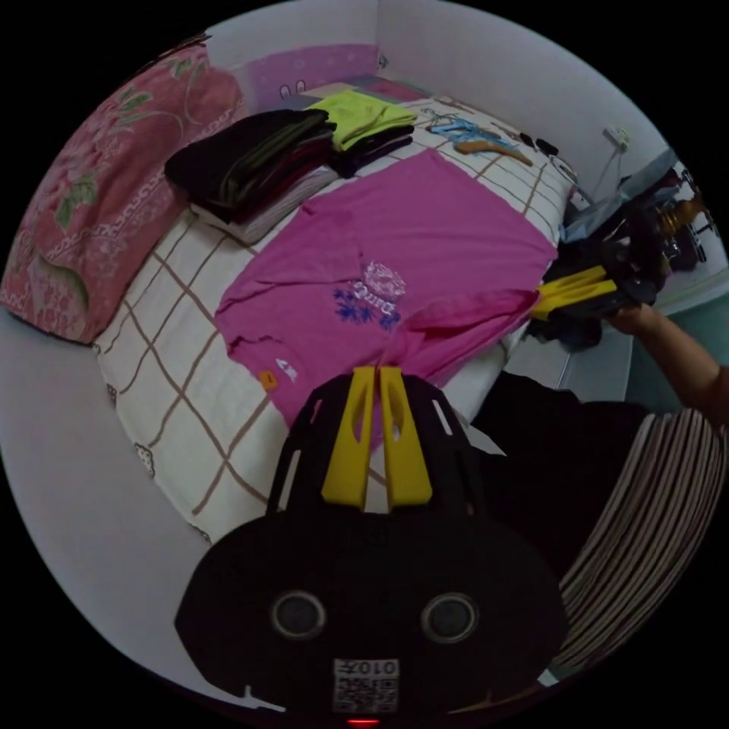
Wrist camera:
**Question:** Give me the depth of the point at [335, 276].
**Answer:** The z-distance from the camera to the point at [335, 276] is 40.4 centimetres.

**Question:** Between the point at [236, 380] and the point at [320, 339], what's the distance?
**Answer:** From the point at [236, 380] to the point at [320, 339] it is 19.4 centimetres.

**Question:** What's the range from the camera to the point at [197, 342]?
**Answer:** From where the picture was taken, the point at [197, 342] is about 39.2 centimetres away.

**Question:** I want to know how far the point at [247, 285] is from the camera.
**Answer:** The z-distance from the camera to the point at [247, 285] is 38.4 centimetres.

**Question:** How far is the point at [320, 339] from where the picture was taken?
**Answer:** Measured from the camera, the point at [320, 339] is 39.5 centimetres away.

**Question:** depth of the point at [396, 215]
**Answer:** The point at [396, 215] lies at roughly 43.2 centimetres from the camera.

